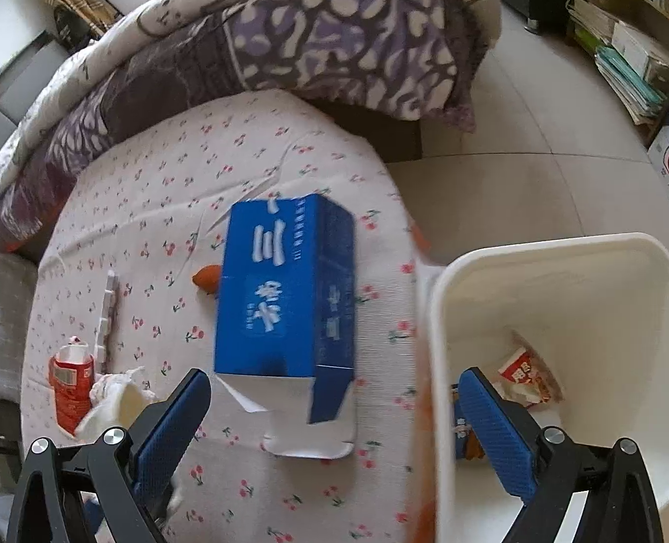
**Question:** Find the depth of the white bin seen at (585, 281).
**Answer:** approx. 19.3cm

**Question:** Find the depth of the blue carton seen at (287, 291).
**Answer:** approx. 15.9cm

**Question:** Find the depth of point (187, 355).
**Answer:** approx. 20.9cm

**Question:** Find the depth of point (276, 303).
**Answer:** approx. 15.7cm

**Question:** Find the depth of point (493, 277).
**Answer:** approx. 18.3cm

**Question:** Find the depth of point (90, 307).
**Answer:** approx. 26.7cm

